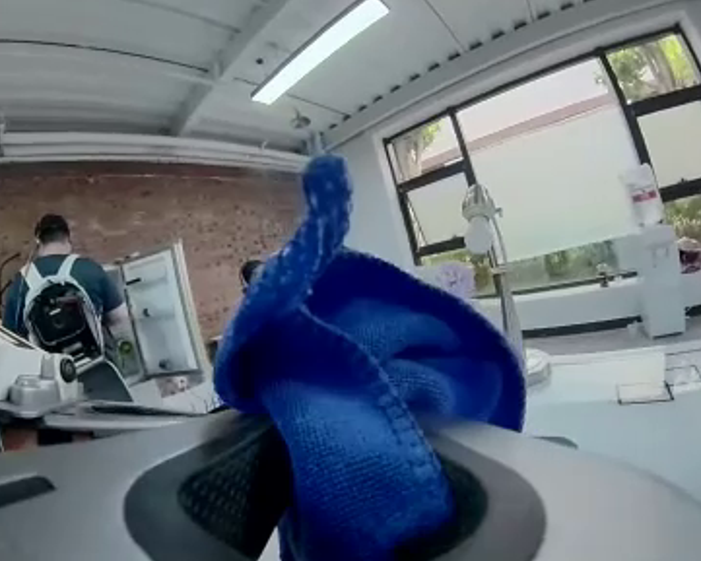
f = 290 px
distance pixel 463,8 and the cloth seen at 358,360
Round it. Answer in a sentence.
In the real scene, pixel 463,8 and the cloth seen at 358,360 are separated by 2.8 metres, point to point.
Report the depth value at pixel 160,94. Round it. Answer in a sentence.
Pixel 160,94 has a depth from the camera of 1.9 metres.
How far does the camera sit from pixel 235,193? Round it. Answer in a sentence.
Pixel 235,193 is at a depth of 3.1 metres.
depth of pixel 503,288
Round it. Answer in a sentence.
The depth of pixel 503,288 is 0.6 metres.
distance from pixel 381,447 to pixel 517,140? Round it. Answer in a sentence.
As the crow flies, pixel 381,447 to pixel 517,140 is 3.3 metres.
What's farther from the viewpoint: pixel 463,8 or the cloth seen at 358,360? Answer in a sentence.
Of pixel 463,8 and the cloth seen at 358,360, the one with the larger depth is pixel 463,8.
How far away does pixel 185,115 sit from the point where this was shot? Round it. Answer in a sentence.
The distance between the lens and pixel 185,115 is 2.2 metres.
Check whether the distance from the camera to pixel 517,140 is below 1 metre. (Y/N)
N
